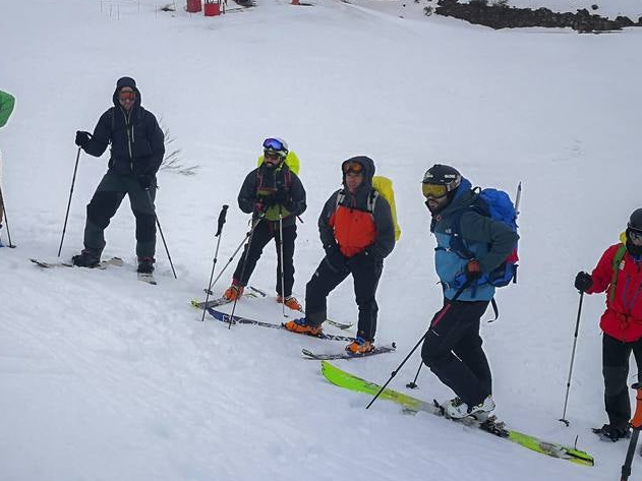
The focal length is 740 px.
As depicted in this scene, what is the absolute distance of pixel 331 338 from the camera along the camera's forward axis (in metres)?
7.67

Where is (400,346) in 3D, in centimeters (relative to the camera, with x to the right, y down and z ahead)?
(86, 116, 819)

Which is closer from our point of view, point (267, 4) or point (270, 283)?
point (270, 283)

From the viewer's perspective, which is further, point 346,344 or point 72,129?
point 72,129

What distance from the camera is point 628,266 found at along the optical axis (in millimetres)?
6086

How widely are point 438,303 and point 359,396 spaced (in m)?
3.68

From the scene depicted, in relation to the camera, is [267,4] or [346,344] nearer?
[346,344]

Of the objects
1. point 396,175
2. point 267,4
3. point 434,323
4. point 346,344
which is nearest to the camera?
point 434,323

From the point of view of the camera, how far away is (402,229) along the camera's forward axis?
39.0 ft

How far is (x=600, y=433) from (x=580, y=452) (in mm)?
656

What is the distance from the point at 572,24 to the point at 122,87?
2490 cm

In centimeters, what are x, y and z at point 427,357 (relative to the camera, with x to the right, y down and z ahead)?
(84, 93, 595)

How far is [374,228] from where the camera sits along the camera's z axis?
6.99m

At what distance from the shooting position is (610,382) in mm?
6438

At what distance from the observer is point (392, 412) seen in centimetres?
597

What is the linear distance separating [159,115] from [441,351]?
11555 mm

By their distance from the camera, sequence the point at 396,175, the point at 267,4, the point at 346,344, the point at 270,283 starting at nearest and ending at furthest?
the point at 346,344
the point at 270,283
the point at 396,175
the point at 267,4

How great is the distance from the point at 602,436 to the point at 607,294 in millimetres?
1270

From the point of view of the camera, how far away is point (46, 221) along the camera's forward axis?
974cm

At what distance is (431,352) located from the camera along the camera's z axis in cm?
594

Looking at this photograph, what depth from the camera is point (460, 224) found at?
573 centimetres

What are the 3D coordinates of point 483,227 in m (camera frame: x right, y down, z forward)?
(1.21, -0.10, 5.67)

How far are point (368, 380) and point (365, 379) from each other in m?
0.03
